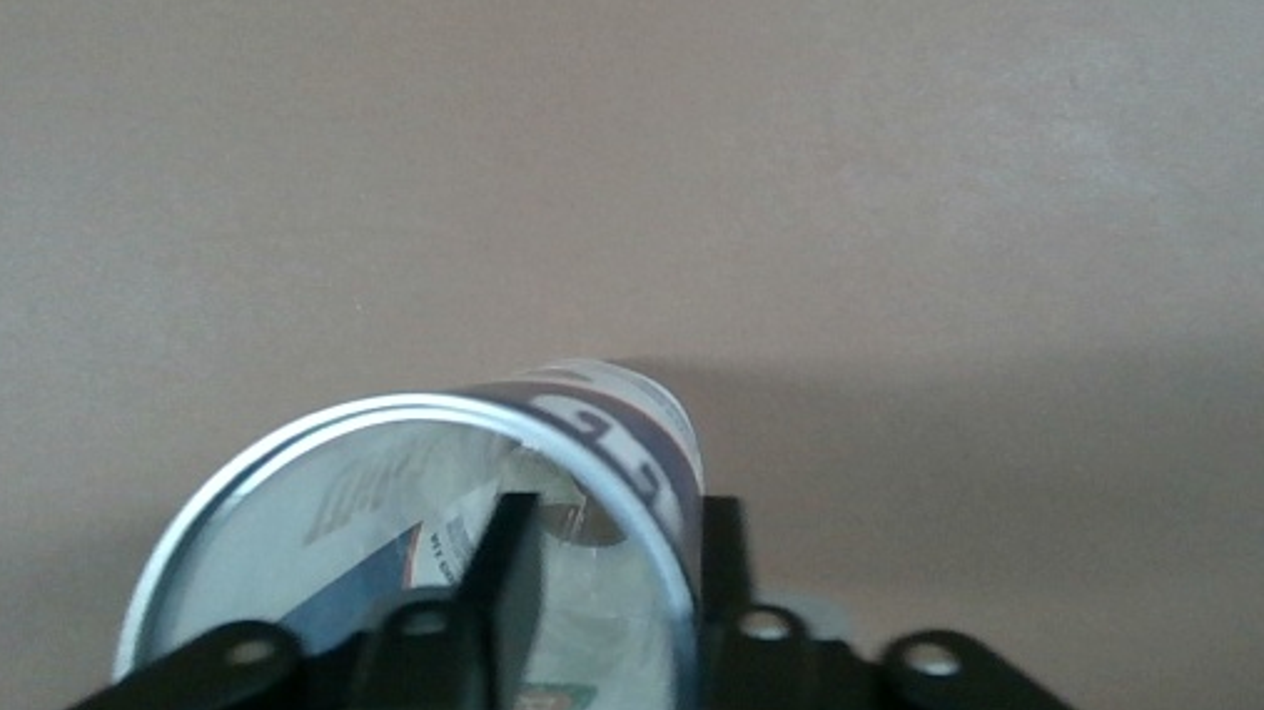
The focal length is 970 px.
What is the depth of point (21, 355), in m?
0.330
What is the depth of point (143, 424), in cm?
32.8
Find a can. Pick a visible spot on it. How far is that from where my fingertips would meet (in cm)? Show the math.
Where the fingertips would meet: pixel (617, 590), depth ≈ 16.4 cm
Can: pixel (357, 506), depth ≈ 18.1 cm
Ahead = object depth - fingertip depth = 18.1 - 16.4 = 1.7 cm
Right of the fingertips ≈ -5.0 cm
Down from the fingertips ≈ -0.9 cm
Straight-line distance = sqrt(ahead^2 + right^2 + down^2) = sqrt(1.7^2 + (-5.0)^2 + (-0.9)^2) = 5.4 cm
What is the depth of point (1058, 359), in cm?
33.9
